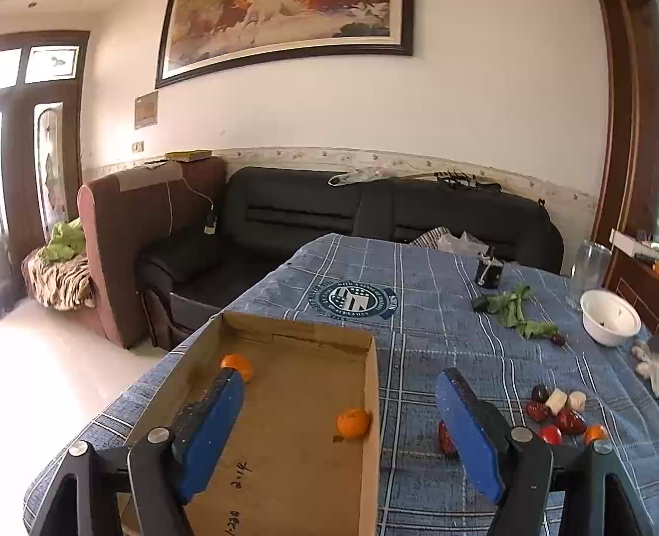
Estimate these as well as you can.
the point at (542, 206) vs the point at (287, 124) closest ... point at (542, 206)
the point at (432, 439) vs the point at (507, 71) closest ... point at (432, 439)
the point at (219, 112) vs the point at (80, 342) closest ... point at (80, 342)
